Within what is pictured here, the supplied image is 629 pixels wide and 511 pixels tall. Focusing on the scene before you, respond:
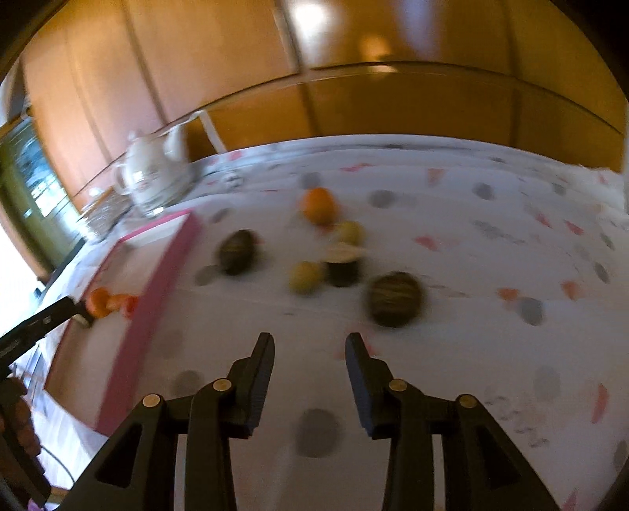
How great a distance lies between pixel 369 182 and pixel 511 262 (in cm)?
19.2

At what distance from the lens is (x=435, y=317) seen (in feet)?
0.52

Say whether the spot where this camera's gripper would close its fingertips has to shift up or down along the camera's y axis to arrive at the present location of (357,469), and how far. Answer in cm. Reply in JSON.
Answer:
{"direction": "down", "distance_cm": 7.2}

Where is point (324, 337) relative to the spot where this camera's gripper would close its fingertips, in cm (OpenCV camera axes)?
(1.0, 0.9, 3.8)

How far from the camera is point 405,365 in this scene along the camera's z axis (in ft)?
0.46

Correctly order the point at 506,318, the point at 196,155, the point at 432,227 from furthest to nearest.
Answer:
the point at 196,155 > the point at 432,227 > the point at 506,318

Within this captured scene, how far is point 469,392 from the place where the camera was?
0.11 meters

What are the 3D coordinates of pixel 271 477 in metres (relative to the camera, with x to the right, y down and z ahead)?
(-0.022, 0.119, 0.102)

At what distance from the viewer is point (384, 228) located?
0.23m

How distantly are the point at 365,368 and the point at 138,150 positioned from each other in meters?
0.54

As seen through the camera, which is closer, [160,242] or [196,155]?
[160,242]

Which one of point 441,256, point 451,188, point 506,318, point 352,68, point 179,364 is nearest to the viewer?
point 506,318

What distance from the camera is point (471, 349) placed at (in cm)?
13.2

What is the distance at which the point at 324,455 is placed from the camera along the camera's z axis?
0.357ft

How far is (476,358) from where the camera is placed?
12.7 cm

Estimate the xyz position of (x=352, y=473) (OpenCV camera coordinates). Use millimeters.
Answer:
(24, 110, 98)

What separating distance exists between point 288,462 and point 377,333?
104 millimetres

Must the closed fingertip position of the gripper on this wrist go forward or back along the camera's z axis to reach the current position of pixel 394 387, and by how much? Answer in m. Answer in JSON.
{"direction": "back", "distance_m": 0.056}

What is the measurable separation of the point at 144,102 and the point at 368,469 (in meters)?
0.80

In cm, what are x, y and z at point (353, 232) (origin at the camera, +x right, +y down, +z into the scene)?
(4.0, -3.8, 21.6)

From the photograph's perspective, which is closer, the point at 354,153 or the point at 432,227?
the point at 432,227

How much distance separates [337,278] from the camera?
0.624 feet

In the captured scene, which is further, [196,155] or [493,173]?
[196,155]

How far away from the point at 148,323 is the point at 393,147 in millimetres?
444

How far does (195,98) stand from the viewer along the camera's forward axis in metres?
0.39

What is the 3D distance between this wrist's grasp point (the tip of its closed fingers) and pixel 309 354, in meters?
0.04

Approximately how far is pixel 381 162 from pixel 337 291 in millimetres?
245
